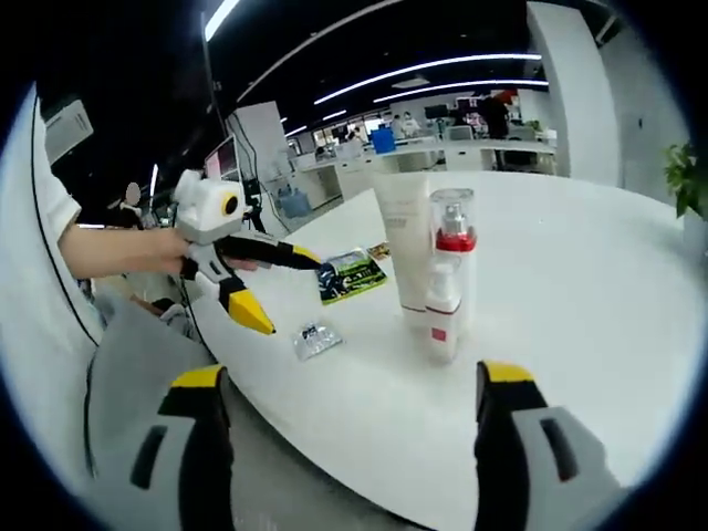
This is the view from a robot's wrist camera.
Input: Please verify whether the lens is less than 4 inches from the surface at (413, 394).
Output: Nope.
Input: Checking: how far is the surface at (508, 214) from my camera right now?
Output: 18.8 inches.
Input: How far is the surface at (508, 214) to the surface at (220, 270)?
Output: 23.8 inches.
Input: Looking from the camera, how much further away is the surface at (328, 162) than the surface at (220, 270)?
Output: 119.3 inches.
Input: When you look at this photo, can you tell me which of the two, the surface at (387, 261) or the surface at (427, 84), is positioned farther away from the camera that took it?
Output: The surface at (427, 84).
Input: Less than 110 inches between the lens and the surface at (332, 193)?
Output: Nope.
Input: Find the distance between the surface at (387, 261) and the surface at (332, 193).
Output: 148.9 inches.
